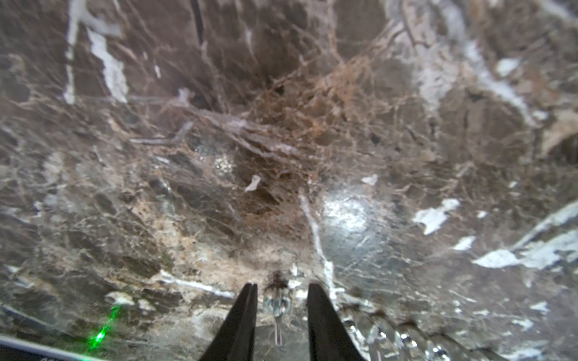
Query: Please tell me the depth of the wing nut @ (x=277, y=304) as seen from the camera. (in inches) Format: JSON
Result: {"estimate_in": 4.6}
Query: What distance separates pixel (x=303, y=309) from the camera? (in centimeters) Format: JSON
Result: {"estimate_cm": 12.0}
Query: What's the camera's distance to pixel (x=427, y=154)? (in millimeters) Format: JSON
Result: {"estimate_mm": 78}
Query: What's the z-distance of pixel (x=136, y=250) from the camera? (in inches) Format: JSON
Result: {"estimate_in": 4.0}
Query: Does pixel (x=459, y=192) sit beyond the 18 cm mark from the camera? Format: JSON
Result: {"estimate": false}
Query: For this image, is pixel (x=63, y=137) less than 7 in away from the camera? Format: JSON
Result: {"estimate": true}
